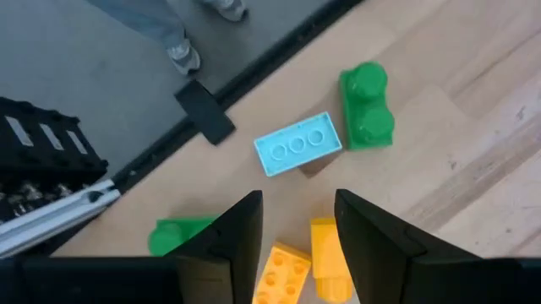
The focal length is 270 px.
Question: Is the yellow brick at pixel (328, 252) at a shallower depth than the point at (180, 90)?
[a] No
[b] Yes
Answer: b

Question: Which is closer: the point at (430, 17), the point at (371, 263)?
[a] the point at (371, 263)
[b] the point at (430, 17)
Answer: a

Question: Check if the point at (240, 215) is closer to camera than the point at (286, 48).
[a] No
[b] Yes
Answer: b

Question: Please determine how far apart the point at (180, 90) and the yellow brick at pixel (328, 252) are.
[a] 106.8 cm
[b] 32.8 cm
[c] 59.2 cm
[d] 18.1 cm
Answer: d

